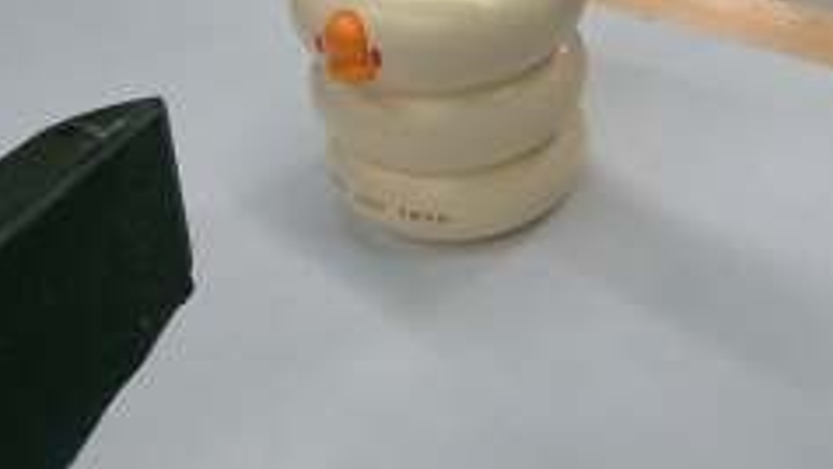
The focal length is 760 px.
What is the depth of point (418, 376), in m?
0.235
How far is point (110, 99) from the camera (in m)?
0.382
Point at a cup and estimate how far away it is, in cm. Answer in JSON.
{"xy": [446, 68], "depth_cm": 23.3}
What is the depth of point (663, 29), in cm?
40.9
